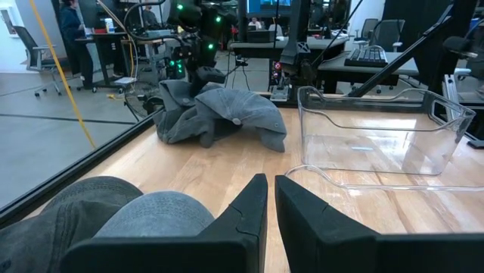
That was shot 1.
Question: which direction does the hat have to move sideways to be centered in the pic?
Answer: Right

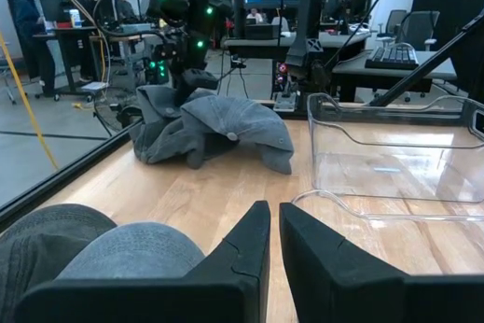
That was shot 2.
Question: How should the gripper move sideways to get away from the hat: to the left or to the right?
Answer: Right

